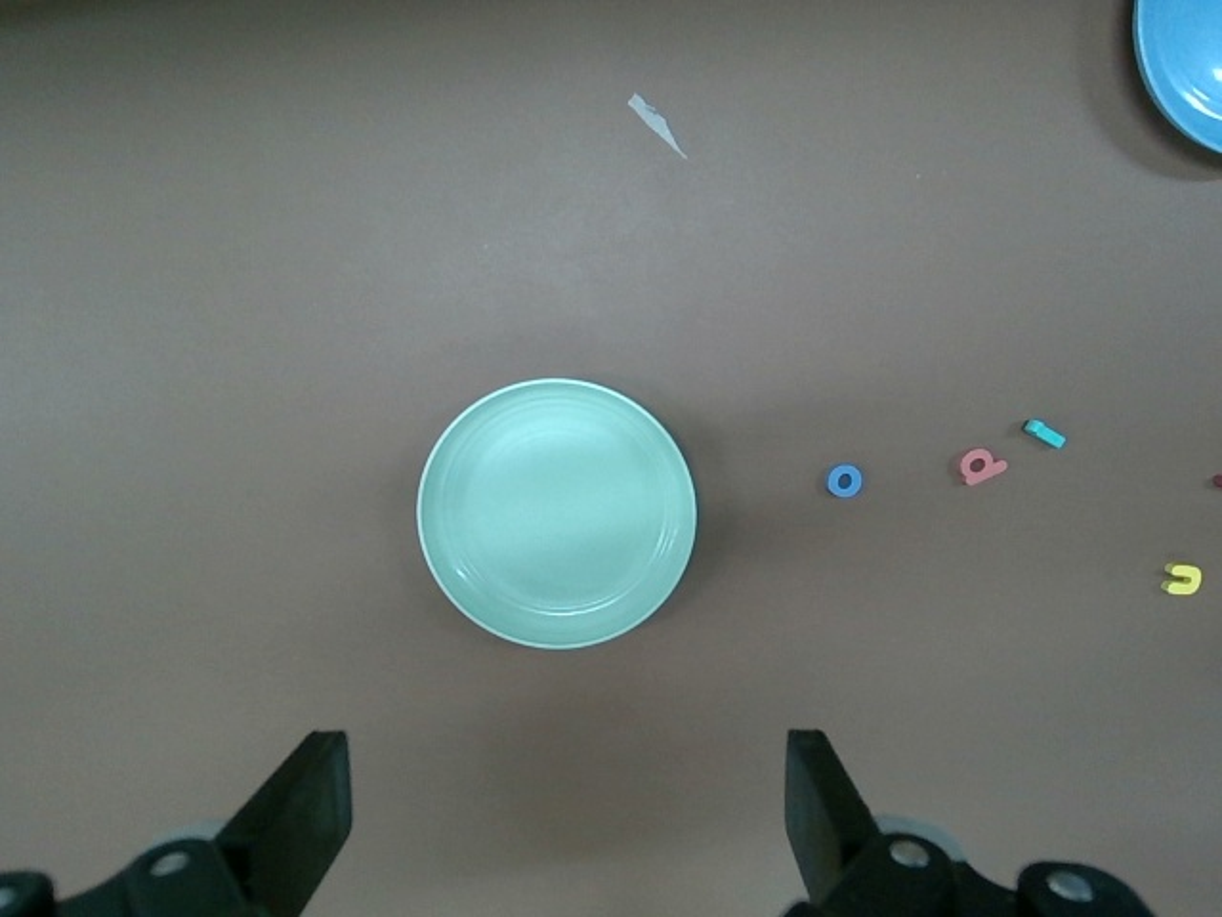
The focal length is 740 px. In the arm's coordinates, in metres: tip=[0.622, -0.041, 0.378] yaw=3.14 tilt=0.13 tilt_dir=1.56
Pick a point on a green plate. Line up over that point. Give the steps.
Green plate: at (558, 495)
Going straight down, the gripper lands at: (602, 441)
Offset right in the image ≈ -0.034 m
Offset up in the image ≈ -0.040 m
Image right, in the arm's axes = (cos(yaw), sin(yaw)) = (cos(3.14), sin(3.14)) = (-1.000, 0.002)
Image up, in the arm's axes = (-sin(yaw), cos(yaw)) = (-0.002, -1.000)
Move = offset right × image right + offset up × image up = -0.034 × (-1.000, 0.002) + (-0.040) × (-0.002, -1.000) = (0.034, 0.040) m
Target = tip + move = (0.622, -0.041) + (0.034, 0.040) = (0.656, -0.001) m
Length of the move = √(0.034² + 0.040²) = 0.052 m
Lined up before moving (within 0.02 m)? 0.052 ≥ 0.02, so no
